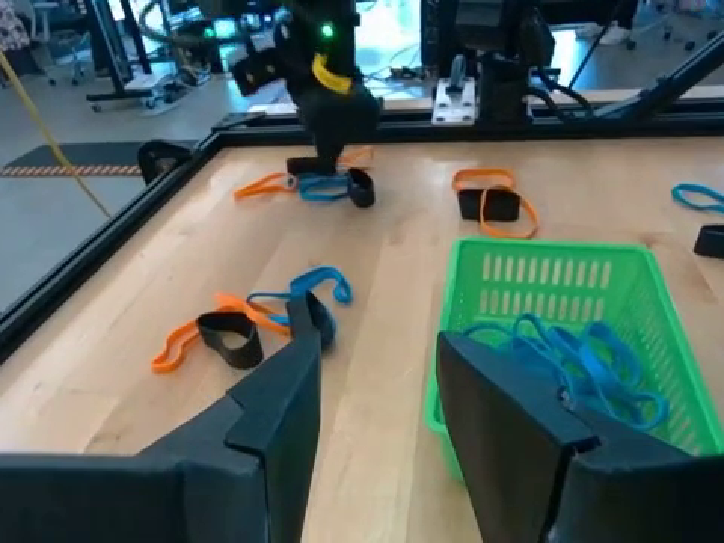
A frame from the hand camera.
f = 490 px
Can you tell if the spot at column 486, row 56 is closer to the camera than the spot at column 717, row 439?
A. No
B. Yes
A. No
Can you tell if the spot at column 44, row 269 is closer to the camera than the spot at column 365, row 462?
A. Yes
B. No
B. No
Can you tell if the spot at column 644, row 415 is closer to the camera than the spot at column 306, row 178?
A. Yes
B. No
A. Yes
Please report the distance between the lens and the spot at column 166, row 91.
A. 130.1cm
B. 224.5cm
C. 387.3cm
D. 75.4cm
C. 387.3cm
